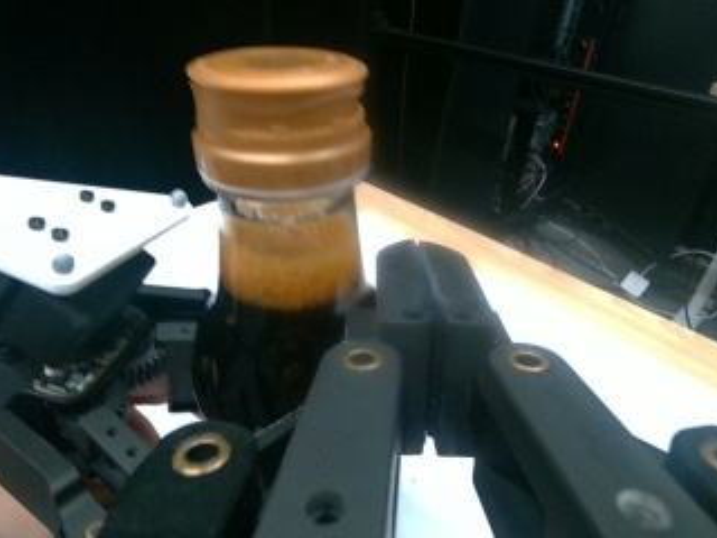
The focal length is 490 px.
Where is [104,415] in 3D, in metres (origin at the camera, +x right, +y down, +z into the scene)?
(-0.078, 0.045, 0.153)

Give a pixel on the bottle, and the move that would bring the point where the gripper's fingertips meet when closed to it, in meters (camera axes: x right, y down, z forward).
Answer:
(278, 258), offset (-0.032, -0.009, 0.006)

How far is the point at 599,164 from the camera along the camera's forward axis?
1686 mm

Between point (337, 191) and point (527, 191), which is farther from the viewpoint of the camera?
point (527, 191)

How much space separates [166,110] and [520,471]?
3.552 ft

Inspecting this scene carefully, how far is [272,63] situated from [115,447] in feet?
0.390

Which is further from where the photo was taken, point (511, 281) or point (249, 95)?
point (511, 281)

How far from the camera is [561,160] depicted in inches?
71.10

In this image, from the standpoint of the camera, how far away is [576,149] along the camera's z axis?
5.794 ft

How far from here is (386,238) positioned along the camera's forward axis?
53.2cm

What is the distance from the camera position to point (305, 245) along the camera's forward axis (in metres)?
0.117

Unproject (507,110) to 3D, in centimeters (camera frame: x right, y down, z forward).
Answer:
(44.4, -47.0, 142.8)

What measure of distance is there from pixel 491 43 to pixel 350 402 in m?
1.369

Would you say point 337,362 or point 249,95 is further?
point 249,95

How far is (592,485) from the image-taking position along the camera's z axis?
0.048 m

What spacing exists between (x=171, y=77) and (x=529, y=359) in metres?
1.073

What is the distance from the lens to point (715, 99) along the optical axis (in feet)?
2.678

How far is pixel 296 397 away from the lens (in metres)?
0.121
